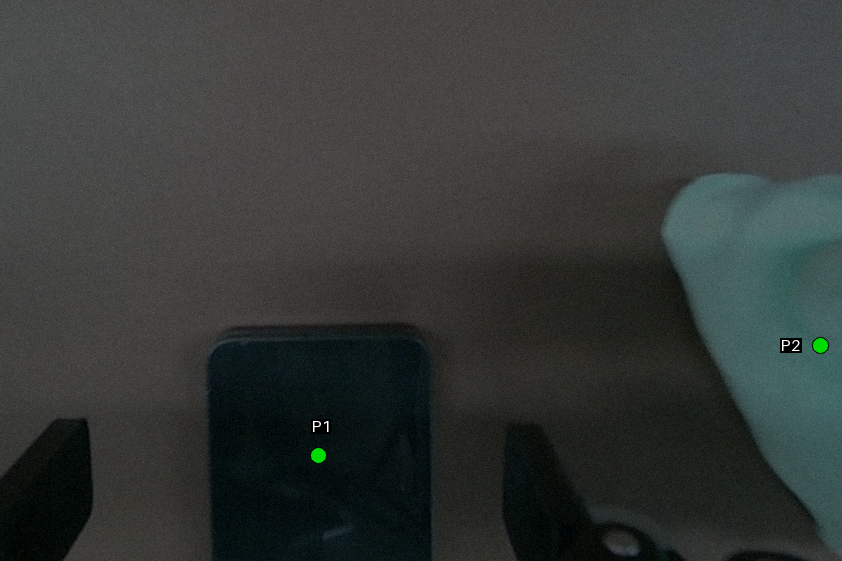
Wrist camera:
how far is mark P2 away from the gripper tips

12.6 cm

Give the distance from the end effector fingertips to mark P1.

6.8 cm

